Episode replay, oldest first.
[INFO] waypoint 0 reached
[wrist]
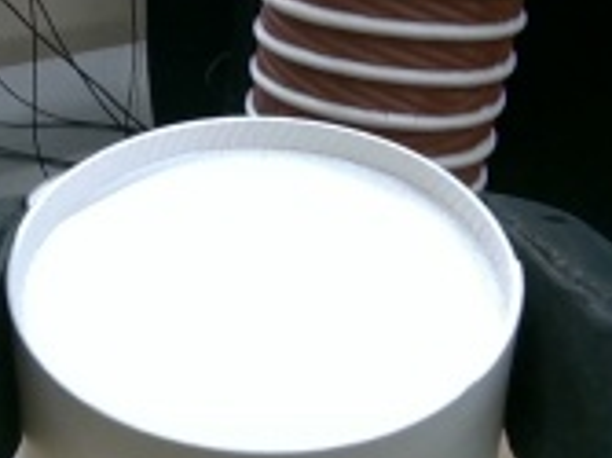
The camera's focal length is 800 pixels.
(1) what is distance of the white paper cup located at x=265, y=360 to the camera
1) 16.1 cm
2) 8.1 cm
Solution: 2
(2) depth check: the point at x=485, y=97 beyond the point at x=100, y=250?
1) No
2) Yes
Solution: 2
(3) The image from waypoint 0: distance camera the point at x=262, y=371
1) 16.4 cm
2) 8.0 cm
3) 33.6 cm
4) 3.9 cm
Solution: 2
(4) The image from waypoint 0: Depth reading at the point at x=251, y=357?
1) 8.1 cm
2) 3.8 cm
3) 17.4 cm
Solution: 1
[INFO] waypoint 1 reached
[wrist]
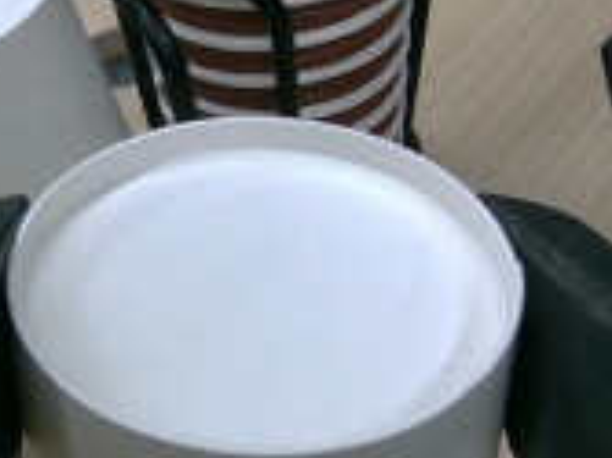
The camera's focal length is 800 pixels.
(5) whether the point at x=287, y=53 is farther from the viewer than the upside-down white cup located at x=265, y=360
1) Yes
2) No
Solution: 1
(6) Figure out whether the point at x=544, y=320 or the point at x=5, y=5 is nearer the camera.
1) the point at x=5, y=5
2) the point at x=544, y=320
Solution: 2
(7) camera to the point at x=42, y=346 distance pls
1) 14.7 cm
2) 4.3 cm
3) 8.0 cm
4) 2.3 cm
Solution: 3
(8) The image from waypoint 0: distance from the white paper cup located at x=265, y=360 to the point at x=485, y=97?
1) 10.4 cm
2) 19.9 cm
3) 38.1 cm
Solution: 2
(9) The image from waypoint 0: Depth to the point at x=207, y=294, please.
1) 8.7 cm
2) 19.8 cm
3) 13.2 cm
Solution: 1
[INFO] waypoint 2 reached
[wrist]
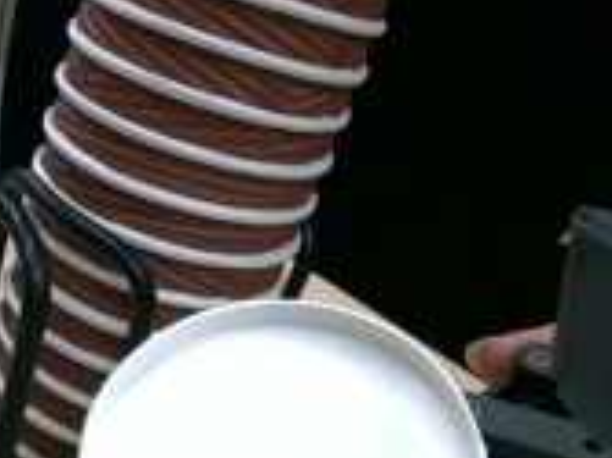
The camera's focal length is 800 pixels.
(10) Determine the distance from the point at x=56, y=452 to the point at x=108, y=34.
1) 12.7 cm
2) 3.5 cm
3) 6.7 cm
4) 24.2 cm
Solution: 1
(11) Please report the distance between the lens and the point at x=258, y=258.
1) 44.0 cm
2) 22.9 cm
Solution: 2
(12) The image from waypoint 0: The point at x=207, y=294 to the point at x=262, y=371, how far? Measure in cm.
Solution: 1.2 cm
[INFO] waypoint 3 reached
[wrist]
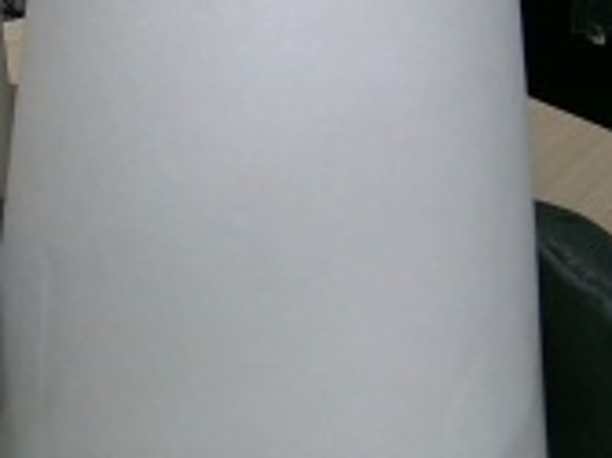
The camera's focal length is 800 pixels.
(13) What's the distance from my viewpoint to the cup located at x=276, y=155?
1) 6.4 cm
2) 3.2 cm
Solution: 1
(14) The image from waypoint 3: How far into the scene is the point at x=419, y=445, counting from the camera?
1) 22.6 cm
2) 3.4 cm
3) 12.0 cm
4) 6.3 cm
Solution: 4
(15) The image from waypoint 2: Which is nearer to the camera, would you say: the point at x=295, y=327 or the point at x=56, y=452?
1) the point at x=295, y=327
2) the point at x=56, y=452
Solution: 1
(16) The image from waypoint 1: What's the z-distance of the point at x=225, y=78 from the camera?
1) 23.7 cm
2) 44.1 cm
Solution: 1
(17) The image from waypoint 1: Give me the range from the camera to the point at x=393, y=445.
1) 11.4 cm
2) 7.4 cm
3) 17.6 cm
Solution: 2
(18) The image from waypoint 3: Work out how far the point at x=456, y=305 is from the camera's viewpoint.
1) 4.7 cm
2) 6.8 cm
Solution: 2
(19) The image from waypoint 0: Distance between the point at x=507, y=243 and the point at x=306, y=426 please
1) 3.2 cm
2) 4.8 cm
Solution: 1
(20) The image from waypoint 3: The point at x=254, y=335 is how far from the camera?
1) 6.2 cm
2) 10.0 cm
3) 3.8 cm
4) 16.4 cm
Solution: 1
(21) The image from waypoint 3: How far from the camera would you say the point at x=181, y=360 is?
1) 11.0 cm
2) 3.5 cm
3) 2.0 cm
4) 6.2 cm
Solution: 4
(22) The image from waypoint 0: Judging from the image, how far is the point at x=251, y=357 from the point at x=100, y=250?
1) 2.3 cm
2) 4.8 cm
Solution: 1
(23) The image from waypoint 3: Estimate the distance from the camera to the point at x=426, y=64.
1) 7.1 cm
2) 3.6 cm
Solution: 1
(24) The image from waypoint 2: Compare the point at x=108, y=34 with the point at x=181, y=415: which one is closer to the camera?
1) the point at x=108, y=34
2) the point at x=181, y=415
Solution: 2
